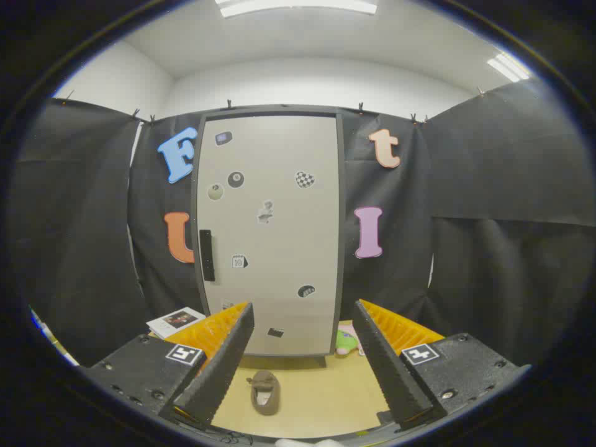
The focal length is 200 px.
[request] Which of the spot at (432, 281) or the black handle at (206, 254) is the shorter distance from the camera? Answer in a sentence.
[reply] Of the spot at (432, 281) and the black handle at (206, 254), the one in front from the camera's view is the black handle at (206, 254).
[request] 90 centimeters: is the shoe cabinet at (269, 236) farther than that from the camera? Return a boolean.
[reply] false
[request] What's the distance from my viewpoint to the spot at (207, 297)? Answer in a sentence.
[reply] The picture puts the spot at (207, 297) at a depth of 48.8 centimeters.
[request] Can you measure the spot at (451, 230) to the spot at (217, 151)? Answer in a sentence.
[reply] Measured in 3D, the distance from the spot at (451, 230) to the spot at (217, 151) is 120.7 centimeters.
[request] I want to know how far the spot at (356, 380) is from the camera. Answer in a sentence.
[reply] The picture puts the spot at (356, 380) at a depth of 46.5 centimeters.
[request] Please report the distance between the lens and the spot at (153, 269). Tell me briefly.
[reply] The spot at (153, 269) is at a depth of 90.2 centimeters.
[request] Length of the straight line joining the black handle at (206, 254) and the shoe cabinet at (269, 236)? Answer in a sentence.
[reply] The 3D distance between the black handle at (206, 254) and the shoe cabinet at (269, 236) comes to 17.2 centimeters.
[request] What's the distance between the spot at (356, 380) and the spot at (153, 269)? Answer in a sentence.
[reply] In the real scene, the spot at (356, 380) and the spot at (153, 269) are separated by 114.8 centimeters, point to point.
